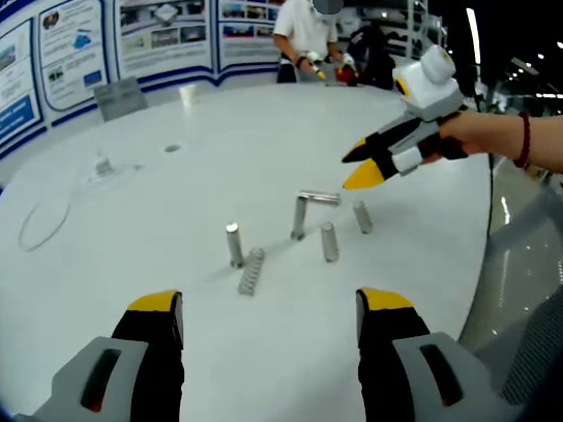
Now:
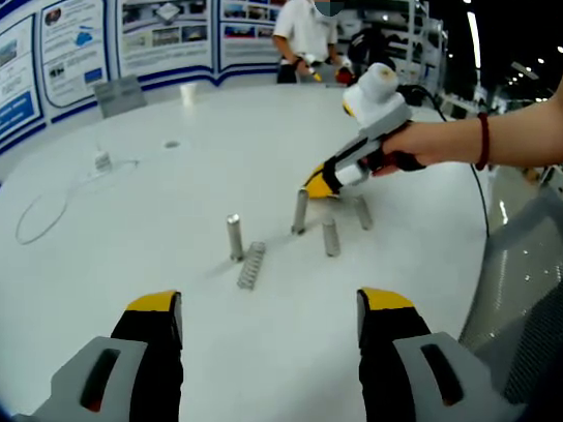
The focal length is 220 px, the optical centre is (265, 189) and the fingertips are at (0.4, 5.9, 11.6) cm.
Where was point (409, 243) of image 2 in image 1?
[409, 246]
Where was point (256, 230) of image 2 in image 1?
[255, 236]
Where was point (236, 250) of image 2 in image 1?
[236, 257]
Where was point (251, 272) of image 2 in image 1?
[250, 279]
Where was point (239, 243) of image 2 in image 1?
[239, 250]
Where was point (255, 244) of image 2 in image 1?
[254, 251]
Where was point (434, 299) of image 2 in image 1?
[433, 299]
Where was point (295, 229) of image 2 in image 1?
[294, 234]
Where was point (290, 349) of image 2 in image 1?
[289, 352]
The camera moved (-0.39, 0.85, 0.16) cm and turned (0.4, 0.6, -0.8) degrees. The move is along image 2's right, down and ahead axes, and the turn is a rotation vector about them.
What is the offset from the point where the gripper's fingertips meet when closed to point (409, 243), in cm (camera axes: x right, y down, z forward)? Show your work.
In image 1: (409, 246)
Lens distortion: too large to triangulate
Depth: about 23.6 cm
Right of the camera: about 18.7 cm
Down from the camera: about 7.1 cm
From the fingertips = (right, down, depth) - fingertips = (18.7, 7.1, 23.6) - (0.4, 5.9, 11.6) = (18.3, 1.2, 12.0) cm
Between the fingers? no
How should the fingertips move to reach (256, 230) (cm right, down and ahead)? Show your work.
In image 1: (255, 236)
Lens distortion: small
With the camera's turn undone = (255, 236) rotated by (-0.4, -0.6, 0.8) degrees = (252, 237)
Shift in y = 237 - 230 = 7 px, too small to triangulate
Depth: about 26.3 cm
Right of the camera = (x - centre x) * depth / focal length = (256 - 265) * 26.3 / 220 = -1.1 cm
Down from the camera = (y - centre y) * depth / focal length = (230 - 189) * 26.3 / 220 = 4.9 cm
From the fingertips = (right, down, depth) - fingertips = (-1.1, 4.9, 26.3) - (0.4, 5.9, 11.6) = (-1.5, -1.0, 14.7) cm
Between the fingers? no
